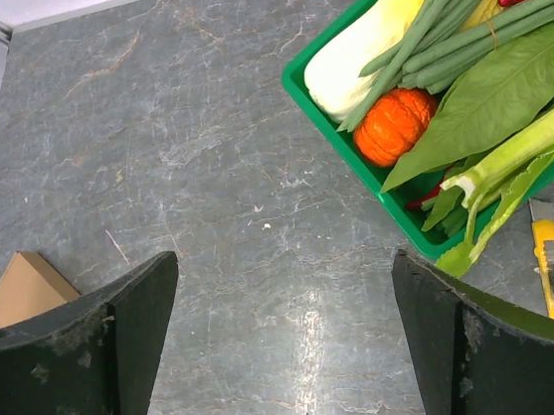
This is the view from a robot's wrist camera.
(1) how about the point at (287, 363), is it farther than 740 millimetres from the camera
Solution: no
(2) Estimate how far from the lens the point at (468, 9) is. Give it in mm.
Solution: It's about 303 millimetres away.
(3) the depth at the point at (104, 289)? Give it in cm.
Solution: 10.8 centimetres or so.
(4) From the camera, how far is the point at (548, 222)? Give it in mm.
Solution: I'd say 319 millimetres.
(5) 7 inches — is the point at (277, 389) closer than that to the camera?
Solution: no
